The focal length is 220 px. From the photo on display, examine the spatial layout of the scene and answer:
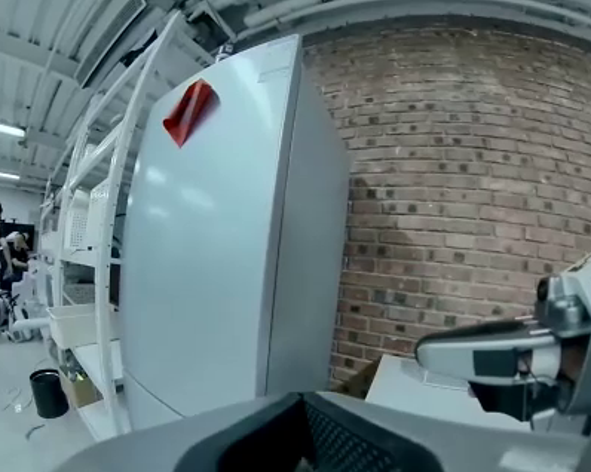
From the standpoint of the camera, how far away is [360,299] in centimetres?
82.2

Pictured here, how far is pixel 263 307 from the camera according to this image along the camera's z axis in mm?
335

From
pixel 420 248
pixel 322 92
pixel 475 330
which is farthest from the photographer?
pixel 322 92

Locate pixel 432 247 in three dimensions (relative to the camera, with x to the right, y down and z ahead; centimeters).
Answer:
(49.9, 2.7, 74.2)

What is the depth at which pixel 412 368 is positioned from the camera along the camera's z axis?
23.48 inches

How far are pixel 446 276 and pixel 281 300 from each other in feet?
2.11

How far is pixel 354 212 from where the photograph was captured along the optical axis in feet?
2.94

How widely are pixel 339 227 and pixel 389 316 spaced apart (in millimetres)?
385

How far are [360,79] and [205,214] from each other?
105.6 cm

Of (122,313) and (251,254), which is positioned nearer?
(251,254)

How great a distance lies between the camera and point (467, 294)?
0.66 metres

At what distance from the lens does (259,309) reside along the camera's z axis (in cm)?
32.8

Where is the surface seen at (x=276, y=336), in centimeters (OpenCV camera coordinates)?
(-3.5, 18.5, 38.5)

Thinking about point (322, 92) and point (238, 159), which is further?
point (322, 92)

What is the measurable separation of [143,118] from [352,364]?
121.9cm

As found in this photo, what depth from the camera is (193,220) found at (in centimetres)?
41.7

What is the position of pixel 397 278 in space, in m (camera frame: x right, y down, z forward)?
(0.380, 0.149, 0.777)

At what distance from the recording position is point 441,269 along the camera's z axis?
713 mm

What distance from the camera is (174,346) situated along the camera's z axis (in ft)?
1.28

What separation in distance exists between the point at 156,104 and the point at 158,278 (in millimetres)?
535

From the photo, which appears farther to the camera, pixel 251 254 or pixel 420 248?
pixel 420 248

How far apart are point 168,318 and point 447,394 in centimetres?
71.6

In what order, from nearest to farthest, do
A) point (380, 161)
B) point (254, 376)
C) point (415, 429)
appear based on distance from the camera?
point (415, 429) → point (254, 376) → point (380, 161)
